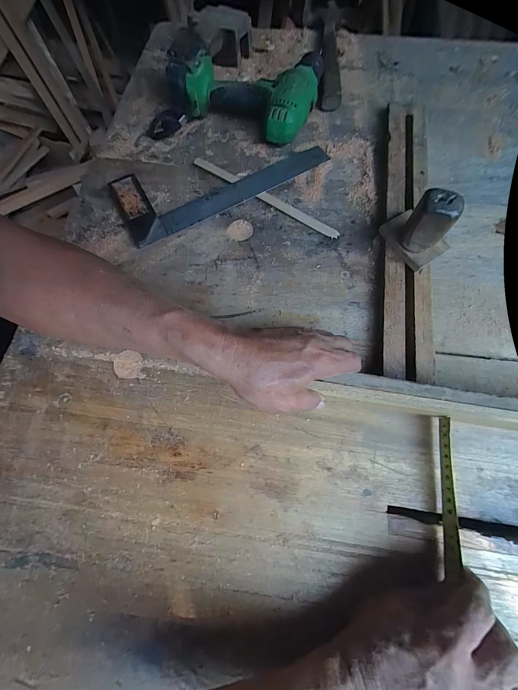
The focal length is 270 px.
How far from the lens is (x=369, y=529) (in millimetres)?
262

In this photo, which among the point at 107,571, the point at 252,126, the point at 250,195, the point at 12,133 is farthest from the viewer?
the point at 12,133

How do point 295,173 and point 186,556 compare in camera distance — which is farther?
point 295,173

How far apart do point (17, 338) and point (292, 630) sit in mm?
425

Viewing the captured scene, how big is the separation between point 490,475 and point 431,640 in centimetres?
16.3

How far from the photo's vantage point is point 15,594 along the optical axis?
0.817 ft

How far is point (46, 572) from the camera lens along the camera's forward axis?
253mm

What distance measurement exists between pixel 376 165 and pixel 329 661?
1.798 feet

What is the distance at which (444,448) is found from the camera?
0.273m

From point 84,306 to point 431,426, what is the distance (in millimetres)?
352

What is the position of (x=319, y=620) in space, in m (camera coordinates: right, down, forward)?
(0.053, 0.243, 0.238)

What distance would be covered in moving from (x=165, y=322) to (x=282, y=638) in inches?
11.47

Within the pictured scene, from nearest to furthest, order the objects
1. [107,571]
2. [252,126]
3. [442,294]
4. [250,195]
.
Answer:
[107,571] → [442,294] → [250,195] → [252,126]

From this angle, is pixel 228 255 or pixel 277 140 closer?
pixel 228 255

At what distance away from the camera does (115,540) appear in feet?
0.857

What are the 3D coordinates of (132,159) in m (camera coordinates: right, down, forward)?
(-0.198, -0.290, 0.422)

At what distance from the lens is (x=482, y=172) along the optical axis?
15.58 inches

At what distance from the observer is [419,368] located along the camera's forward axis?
29.2 centimetres

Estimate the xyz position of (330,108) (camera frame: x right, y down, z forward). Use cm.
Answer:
(11.3, -37.8, 43.0)

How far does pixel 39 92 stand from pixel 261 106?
5.746 ft

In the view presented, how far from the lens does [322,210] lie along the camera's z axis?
379mm

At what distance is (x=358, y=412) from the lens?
293mm

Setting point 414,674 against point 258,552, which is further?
point 258,552
